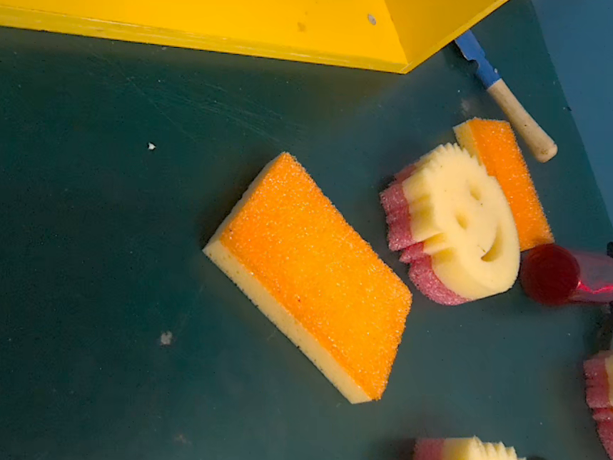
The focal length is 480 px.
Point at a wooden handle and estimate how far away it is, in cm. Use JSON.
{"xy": [539, 143], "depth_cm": 47.1}
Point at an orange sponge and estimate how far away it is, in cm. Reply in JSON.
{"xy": [287, 247], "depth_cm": 24.0}
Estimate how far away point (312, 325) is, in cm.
23.7
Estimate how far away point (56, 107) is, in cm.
21.2
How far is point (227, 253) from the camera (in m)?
0.227
